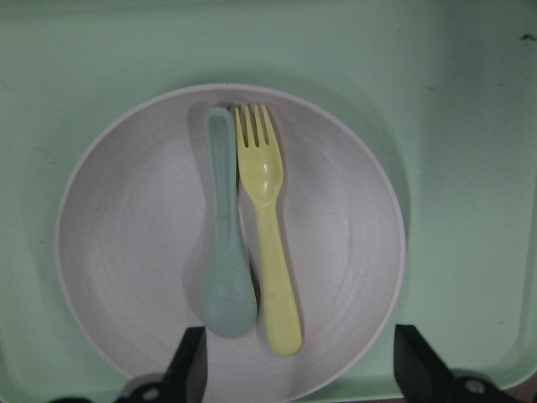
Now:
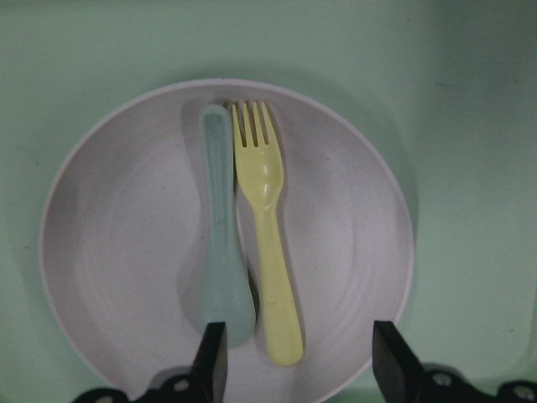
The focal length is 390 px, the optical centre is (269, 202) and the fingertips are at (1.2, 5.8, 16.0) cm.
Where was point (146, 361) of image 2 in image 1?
[153, 350]
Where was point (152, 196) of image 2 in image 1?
[160, 193]
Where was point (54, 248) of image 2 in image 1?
[69, 242]
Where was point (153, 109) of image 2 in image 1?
[162, 112]
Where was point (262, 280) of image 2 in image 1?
[262, 272]
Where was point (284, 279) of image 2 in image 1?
[283, 272]
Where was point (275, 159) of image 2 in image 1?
[275, 159]
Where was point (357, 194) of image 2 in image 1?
[352, 191]
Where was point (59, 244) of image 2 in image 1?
[74, 239]
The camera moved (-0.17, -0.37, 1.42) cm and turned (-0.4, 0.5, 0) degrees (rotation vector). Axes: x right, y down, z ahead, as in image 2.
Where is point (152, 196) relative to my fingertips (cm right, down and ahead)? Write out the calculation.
Same point in image 1: (160, 193)
Lens distortion: small
With the camera's turn undone = (160, 193) rotated by (0.4, -0.5, 0) degrees = (156, 190)
Disparity in y = 190 - 196 = -6 px, too small to triangulate
Depth ≈ 22.0 cm
Right of the camera = (x - centre x) · depth / focal length = (152 - 269) · 22.0 / 390 = -6.6 cm
Down from the camera = (y - centre y) · depth / focal length = (196 - 202) · 22.0 / 390 = -0.3 cm
Offset = (right, down, depth) - fingertips = (-6.6, -0.3, 22.0) - (1.2, 5.8, 16.0) = (-7.8, -6.1, 6.0) cm
If I closed now, would that point be between the fingertips? no
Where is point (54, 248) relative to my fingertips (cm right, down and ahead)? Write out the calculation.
Same point in image 1: (69, 242)
Lens distortion: small
With the camera's turn undone = (69, 242) rotated by (0.4, -0.5, 0) degrees = (65, 239)
Disparity in x = 65 - 54 = 11 px
Pixels from centre = 65 - 269 = -204 px
Depth = (focal length · move right - pixels from centre · move ahead) / disparity = (390 · (-0.17) - (-204) · 1.42) / 11 = (-66.3 - (-289.68)) / 11 = 223.38 / 11 = 20.3 cm
Right of the camera = (x - centre x) · depth / focal length = (54 - 269) · 20.3 / 390 = -11.2 cm
Down from the camera = (y - centre y) · depth / focal length = (248 - 202) · 20.3 / 390 = 2.4 cm
Offset = (right, down, depth) - fingertips = (-11.2, 2.4, 20.3) - (1.2, 5.8, 16.0) = (-12.4, -3.4, 4.3) cm
If I closed now, would that point be between the fingertips? no
